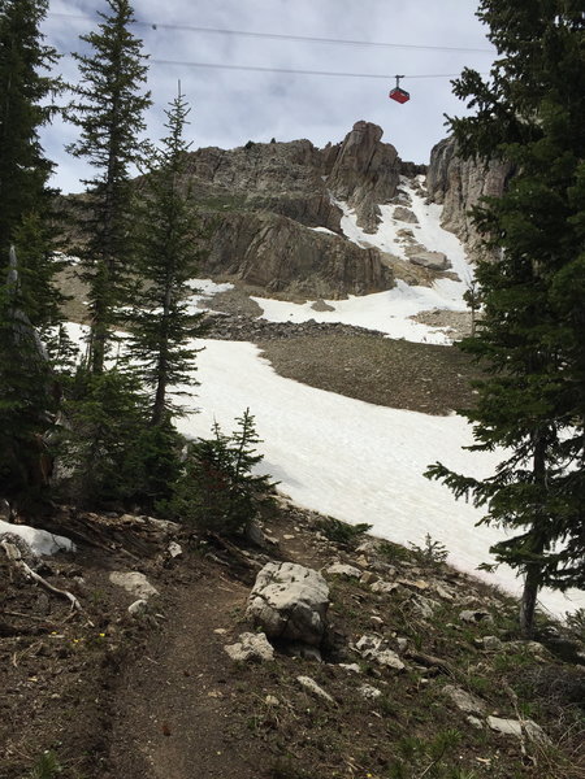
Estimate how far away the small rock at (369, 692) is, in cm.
504.7
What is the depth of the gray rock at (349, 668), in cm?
551.6
